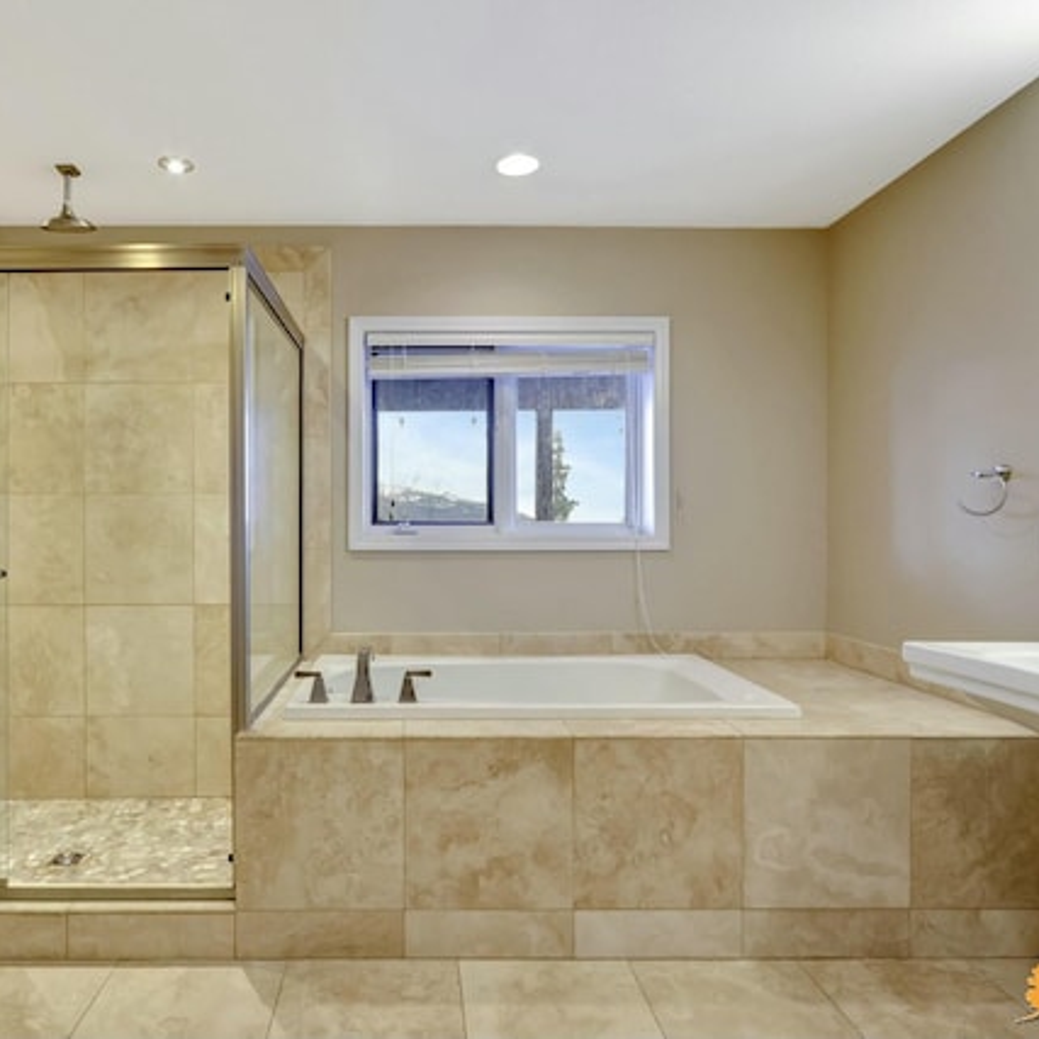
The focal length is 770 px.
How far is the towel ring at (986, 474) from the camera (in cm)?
215.6
